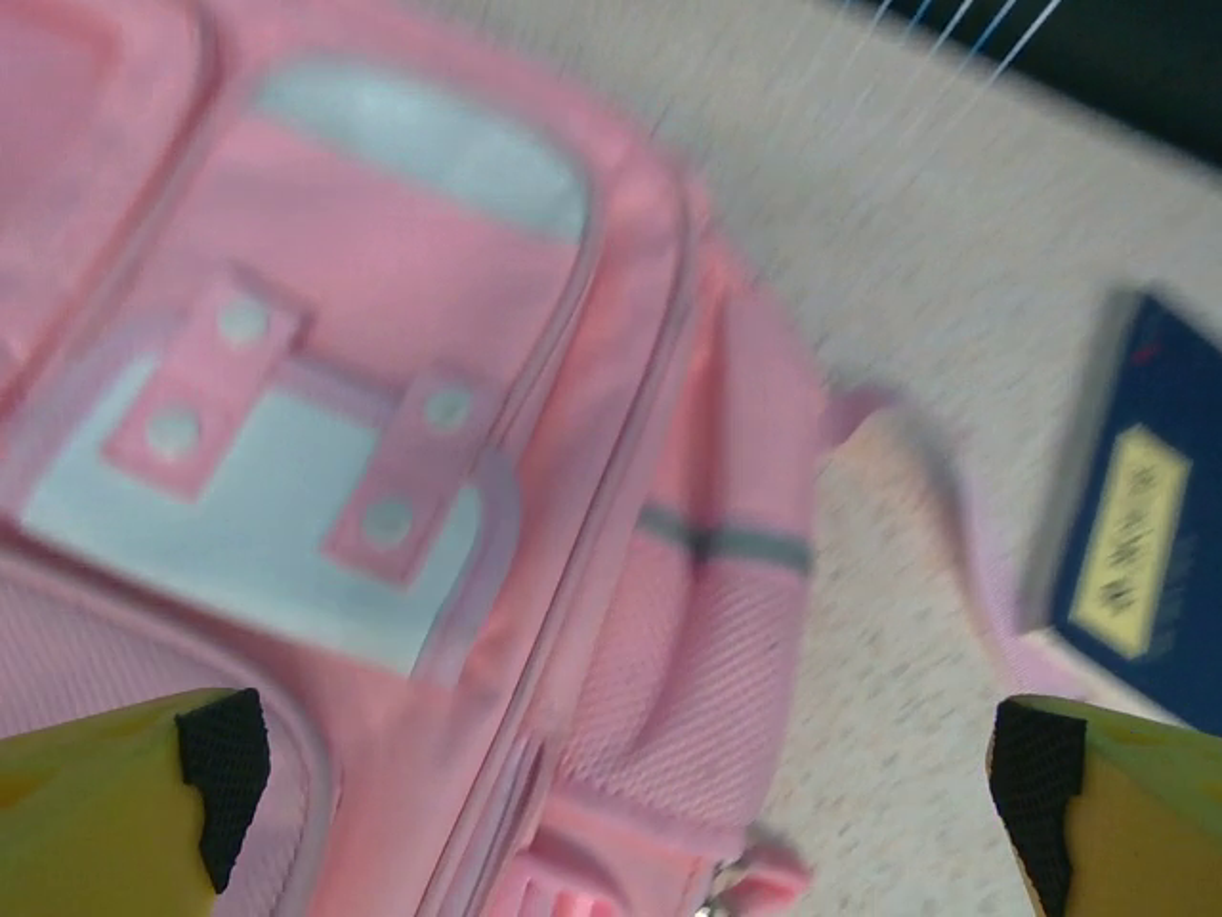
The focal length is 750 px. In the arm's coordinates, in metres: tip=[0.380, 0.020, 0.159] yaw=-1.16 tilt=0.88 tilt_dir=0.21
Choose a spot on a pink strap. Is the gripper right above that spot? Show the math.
Pink strap: pixel (1033, 673)
Where the gripper would land: (524, 744)
Error right in the picture: about 0.192 m
Error up in the picture: about 0.028 m
Picture right, in the arm's axes = (cos(yaw), sin(yaw)) = (cos(-1.16), sin(-1.16)) = (0.399, -0.917)
Picture up, in the arm's axes = (-sin(yaw), cos(yaw)) = (0.917, 0.399)
Move = error right * picture right + error up * picture up = 0.192 * (0.399, -0.917) + 0.028 * (0.917, 0.399) = (0.102, -0.165) m
New position = tip + move = (0.380, 0.020) + (0.102, -0.165) = (0.482, -0.145) m
Length of the move = sqrt(0.102^2 + (-0.165)^2) = 0.194 m
Lined up (within 0.02 m)? 0.194 >= 0.02, so no
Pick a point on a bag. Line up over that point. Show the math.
Bag: pixel (409, 421)
Where the gripper would land: (524, 744)
Error right in the picture: about -0.036 m
Error up in the picture: about 0.078 m
Picture right, in the arm's axes = (cos(yaw), sin(yaw)) = (cos(-1.16), sin(-1.16)) = (0.399, -0.917)
Picture up, in the arm's axes = (-sin(yaw), cos(yaw)) = (0.917, 0.399)
Move = error right * picture right + error up * picture up = -0.036 * (0.399, -0.917) + 0.078 * (0.917, 0.399) = (0.057, 0.064) m
New position = tip + move = (0.380, 0.020) + (0.057, 0.064) = (0.437, 0.084) m
Length of the move = sqrt(0.057^2 + 0.064^2) = 0.086 m
Lined up already (within 0.02 m)? 0.086 >= 0.02, so no
